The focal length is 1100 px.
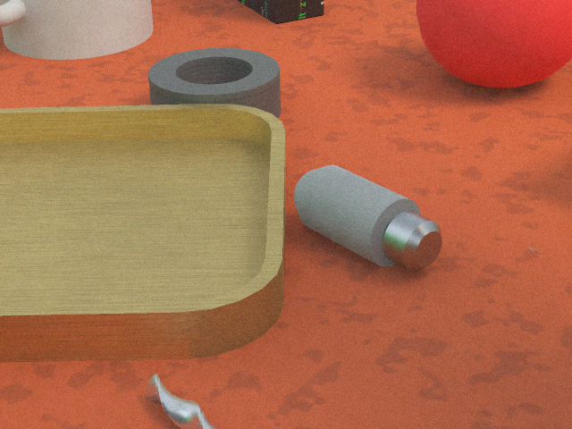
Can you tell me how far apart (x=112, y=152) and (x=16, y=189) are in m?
0.043

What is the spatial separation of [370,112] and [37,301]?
7.19 inches

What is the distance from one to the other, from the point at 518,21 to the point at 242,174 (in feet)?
0.424

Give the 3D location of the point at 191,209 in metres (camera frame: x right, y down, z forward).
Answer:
(-0.033, -0.002, 0.380)

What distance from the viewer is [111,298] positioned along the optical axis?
1.087 ft

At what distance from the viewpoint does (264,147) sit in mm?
421

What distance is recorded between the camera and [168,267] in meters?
0.346

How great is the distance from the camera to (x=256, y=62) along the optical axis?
46.1 centimetres

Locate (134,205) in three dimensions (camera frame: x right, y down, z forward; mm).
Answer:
(-53, -3, 384)

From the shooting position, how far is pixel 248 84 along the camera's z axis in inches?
17.28

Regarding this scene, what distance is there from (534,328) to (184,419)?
10.6cm

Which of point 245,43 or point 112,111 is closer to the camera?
point 112,111

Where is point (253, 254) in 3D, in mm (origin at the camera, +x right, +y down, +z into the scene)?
(-10, 13, 352)

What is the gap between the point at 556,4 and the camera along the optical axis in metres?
0.438

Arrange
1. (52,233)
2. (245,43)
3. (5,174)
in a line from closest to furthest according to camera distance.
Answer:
(52,233) → (5,174) → (245,43)

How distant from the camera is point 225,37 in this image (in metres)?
0.547

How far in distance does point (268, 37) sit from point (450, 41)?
123 mm

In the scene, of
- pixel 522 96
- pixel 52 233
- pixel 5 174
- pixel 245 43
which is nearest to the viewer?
pixel 52 233

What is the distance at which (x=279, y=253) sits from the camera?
32.7cm

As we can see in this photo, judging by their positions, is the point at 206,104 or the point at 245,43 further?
the point at 245,43

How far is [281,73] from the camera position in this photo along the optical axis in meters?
0.501

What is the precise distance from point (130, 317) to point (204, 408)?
1.33 inches

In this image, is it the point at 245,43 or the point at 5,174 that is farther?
the point at 245,43
